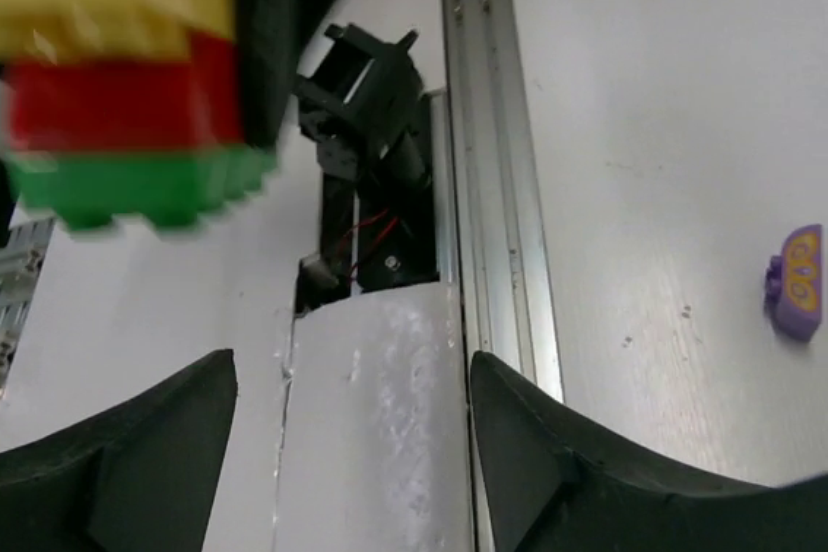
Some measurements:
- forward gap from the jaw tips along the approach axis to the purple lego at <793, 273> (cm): 13.8
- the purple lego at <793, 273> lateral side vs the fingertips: right
